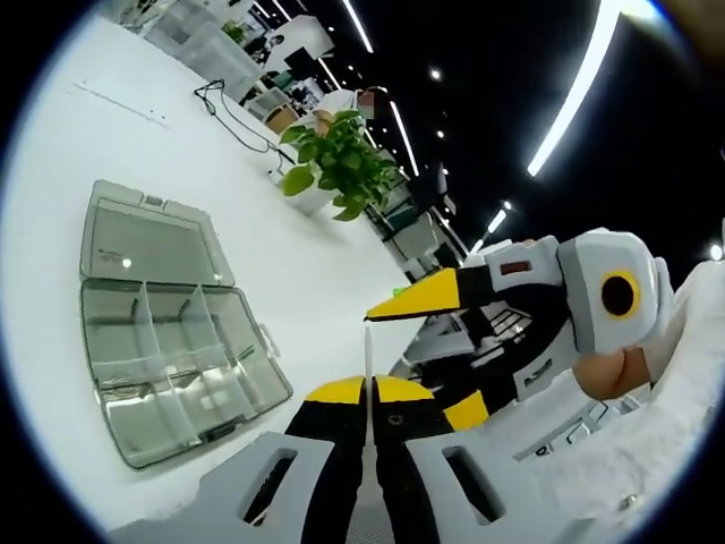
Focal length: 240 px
Q: How far away does the surface at 280,126 sit from the point where this was shot?
A: 139.6 inches
Q: How far away does the surface at 201,435 sit from the point where this was shot?
A: 3.4 inches
Q: How far away does the surface at 314,343 sit from the point where this was shot?
A: 13.2 inches
Q: How far away does the surface at 237,324 sit from the point where this was shot?
A: 7.9 inches
Q: How far away does the surface at 334,73 sit from the point where this was shot?
A: 164.8 inches
Q: How far away does the surface at 239,262 sit from the point where this was shot?
A: 11.7 inches
